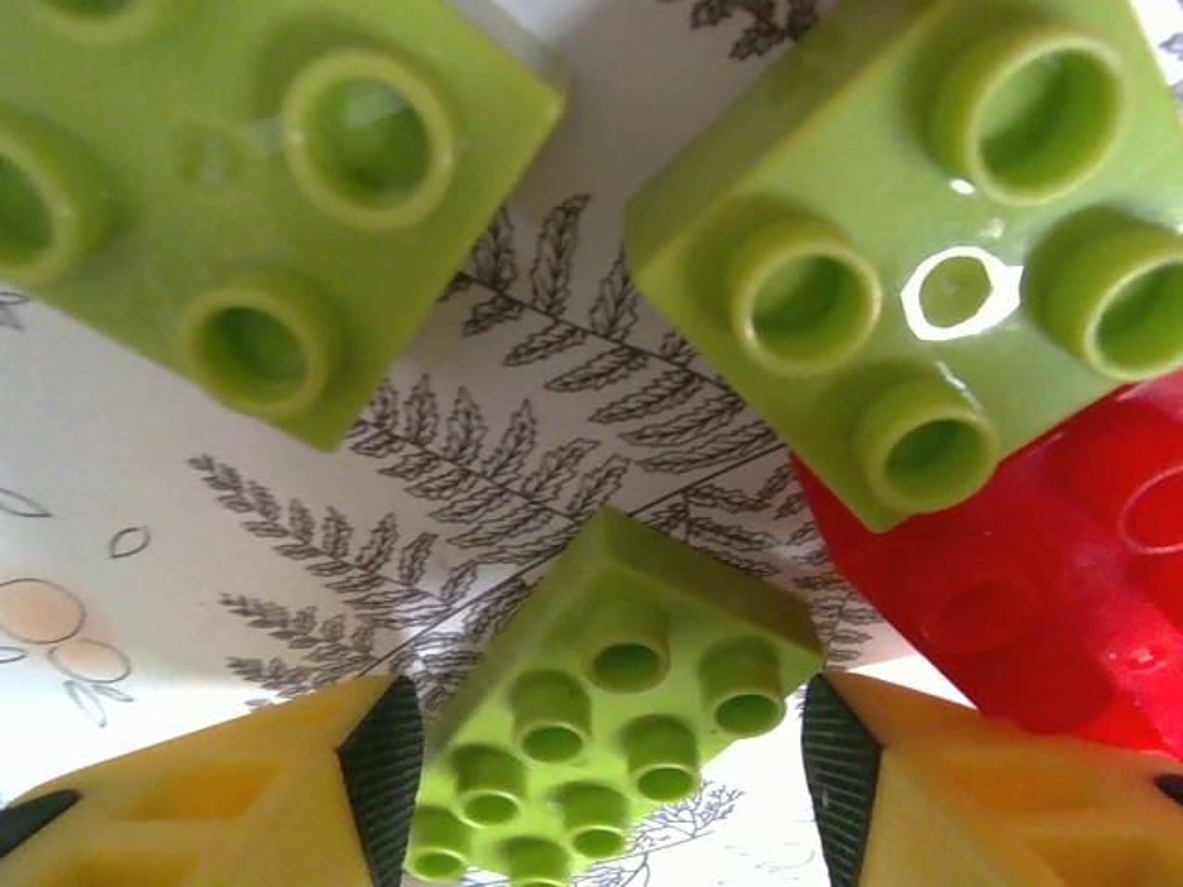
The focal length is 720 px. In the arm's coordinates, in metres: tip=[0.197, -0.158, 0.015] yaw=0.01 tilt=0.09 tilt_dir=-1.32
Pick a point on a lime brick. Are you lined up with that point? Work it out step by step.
Lime brick: at (601, 730)
Going straight down, the gripper lands at: (611, 708)
Error right in the image: about -0.001 m
Error up in the image: about 0.002 m
Image right, in the arm's axes = (cos(yaw), sin(yaw)) = (cos(0.01), sin(0.01)) = (1.000, 0.010)
Image up, in the arm's axes = (-sin(yaw), cos(yaw)) = (-0.010, 1.000)
Move = error right * image right + error up * image up = -0.001 * (1.000, 0.010) + 0.002 * (-0.010, 1.000) = (-0.001, 0.002) m
Target = tip + move = (0.197, -0.158) + (-0.001, 0.002) = (0.196, -0.156) m
Distance to move = sqrt((-0.001)^2 + 0.002^2) = 0.002 m
Lined up (within 0.02 m)? 0.002 < 0.02, so yes
